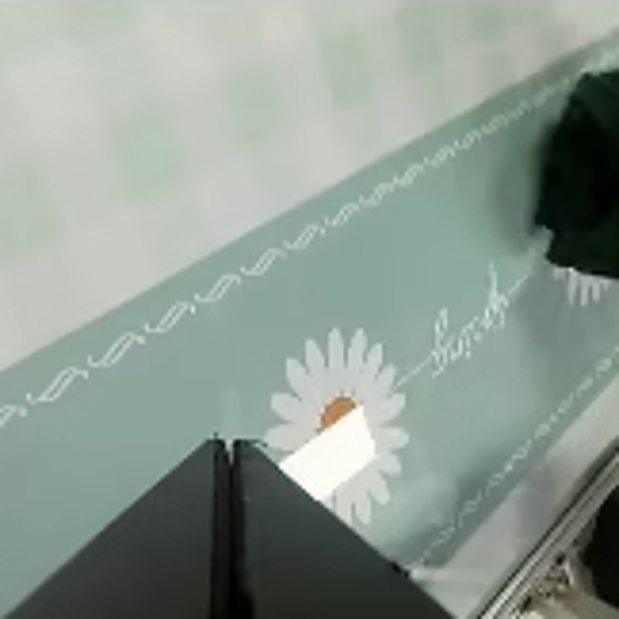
Query: If you stretched a string from point (55, 487) straight to point (181, 173), how long would it be?
Options: 286 mm | 53 mm | 163 mm | 93 mm
Result: 163 mm
Query: Could you check which is nearer to the camera, point (506, 597) or point (55, 487)?
Options: point (55, 487) | point (506, 597)
Result: point (55, 487)
Query: What is the depth value of point (43, 150)?
Options: 398 mm | 741 mm | 213 mm
Result: 398 mm
Query: Not the pixel distance, the real one: how far is point (43, 150) from point (506, 597)?
Options: 436 mm | 200 mm
Result: 436 mm
Query: Find the depth of point (181, 173).
Options: 452 mm | 302 mm
Result: 452 mm
Query: What is the distance between the camera and point (529, 265)?
Options: 672 mm | 1034 mm
Result: 672 mm
